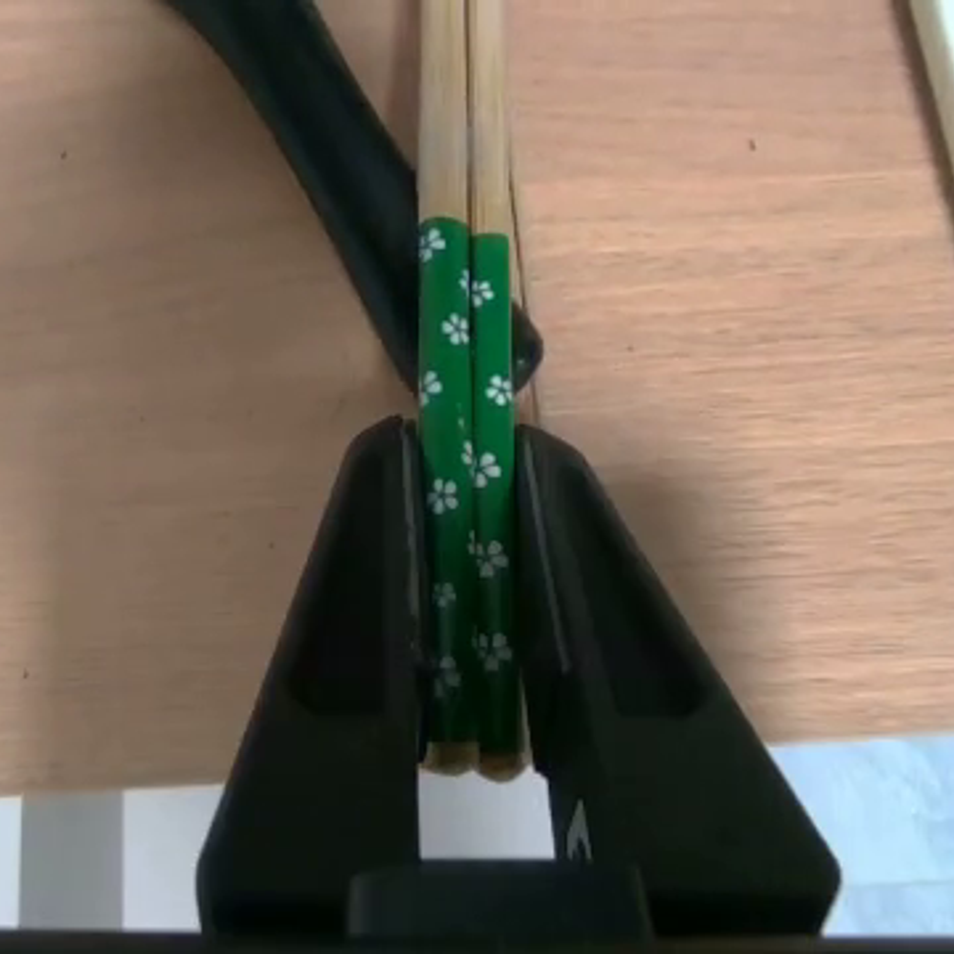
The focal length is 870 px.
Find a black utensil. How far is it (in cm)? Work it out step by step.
Location: (311, 160)
Edges: (302, 184), (387, 130)
Size in the image = sqrt((387 - 302)^2 + (184 - 130)^2) = 101 px
True size: about 1.8 cm
Depth = focal length * true size / size in the image = 870 * 1.8 / 101 = 15.5 cm
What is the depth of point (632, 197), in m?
0.164
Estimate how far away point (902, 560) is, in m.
0.140
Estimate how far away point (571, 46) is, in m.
0.176
